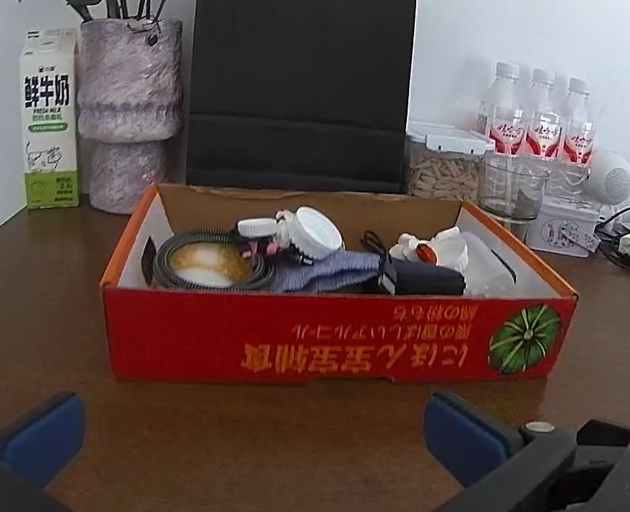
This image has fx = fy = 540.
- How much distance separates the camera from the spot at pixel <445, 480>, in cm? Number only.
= 28.0
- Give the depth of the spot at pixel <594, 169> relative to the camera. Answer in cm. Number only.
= 71.0
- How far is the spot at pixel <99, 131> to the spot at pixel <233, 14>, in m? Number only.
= 0.208
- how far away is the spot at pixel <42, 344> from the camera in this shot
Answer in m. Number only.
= 0.357
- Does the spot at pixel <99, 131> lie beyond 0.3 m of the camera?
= yes
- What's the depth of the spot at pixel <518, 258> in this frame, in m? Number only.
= 0.442
